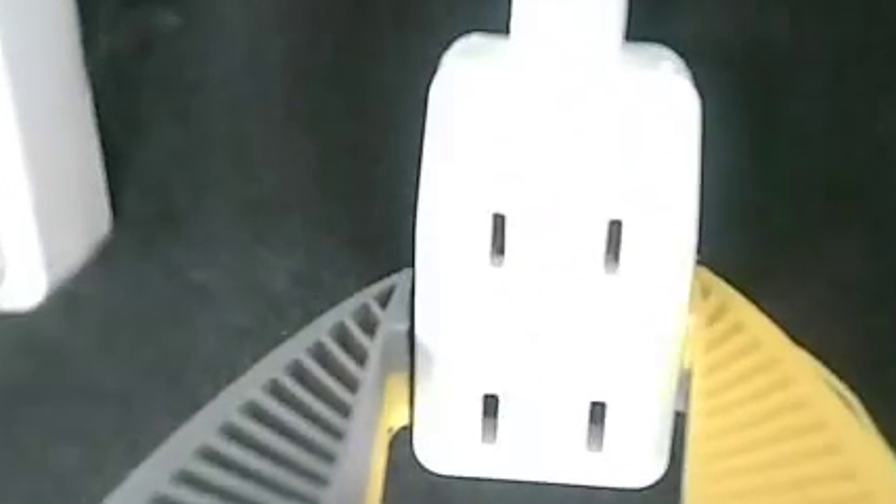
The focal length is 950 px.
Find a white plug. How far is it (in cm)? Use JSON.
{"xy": [555, 224], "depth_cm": 10.2}
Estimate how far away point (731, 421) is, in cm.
9.3
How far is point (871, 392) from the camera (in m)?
0.128
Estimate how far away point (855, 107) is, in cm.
11.4
